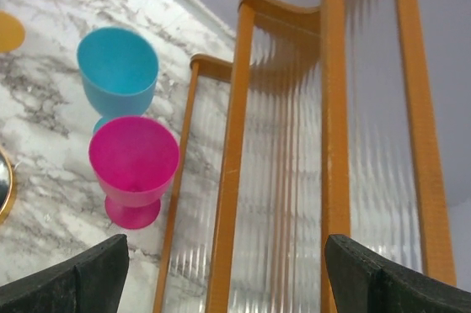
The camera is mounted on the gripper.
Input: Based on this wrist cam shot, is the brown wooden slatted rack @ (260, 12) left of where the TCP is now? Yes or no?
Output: no
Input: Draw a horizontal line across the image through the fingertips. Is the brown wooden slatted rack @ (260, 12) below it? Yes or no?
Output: no
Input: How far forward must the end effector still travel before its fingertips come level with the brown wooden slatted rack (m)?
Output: around 0.392 m
